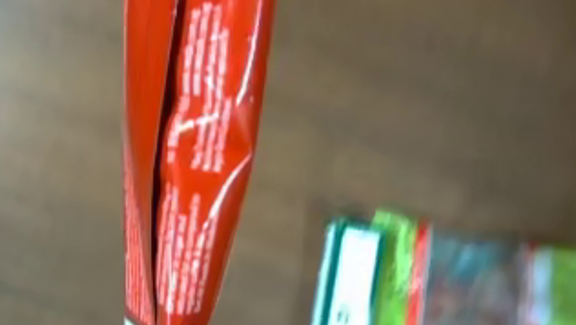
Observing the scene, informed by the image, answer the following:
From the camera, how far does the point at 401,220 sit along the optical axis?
0.437 m

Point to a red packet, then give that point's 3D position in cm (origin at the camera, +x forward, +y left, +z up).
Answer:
(206, 59), at (8.0, 1.1, 1.4)

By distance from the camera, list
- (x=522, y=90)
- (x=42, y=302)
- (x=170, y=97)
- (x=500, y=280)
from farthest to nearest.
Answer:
(x=522, y=90) → (x=500, y=280) → (x=42, y=302) → (x=170, y=97)

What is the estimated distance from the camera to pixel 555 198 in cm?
46.0

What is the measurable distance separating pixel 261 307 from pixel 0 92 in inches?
9.32

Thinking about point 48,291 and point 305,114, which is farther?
point 305,114

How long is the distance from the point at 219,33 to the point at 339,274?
0.335 m

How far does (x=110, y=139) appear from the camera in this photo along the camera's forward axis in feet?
1.312

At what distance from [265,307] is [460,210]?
0.502 ft

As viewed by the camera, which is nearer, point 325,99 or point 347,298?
point 347,298

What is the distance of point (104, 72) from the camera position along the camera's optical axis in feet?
1.317

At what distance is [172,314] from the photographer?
0.262 ft

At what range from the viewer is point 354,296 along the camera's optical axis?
400 millimetres

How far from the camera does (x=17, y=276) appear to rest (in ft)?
1.256

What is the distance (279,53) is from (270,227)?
0.123m

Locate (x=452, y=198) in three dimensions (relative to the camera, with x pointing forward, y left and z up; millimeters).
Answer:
(445, -113, -25)

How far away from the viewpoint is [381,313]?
16.03 inches

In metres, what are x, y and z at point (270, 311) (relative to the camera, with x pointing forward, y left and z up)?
(0.416, 0.013, -0.103)
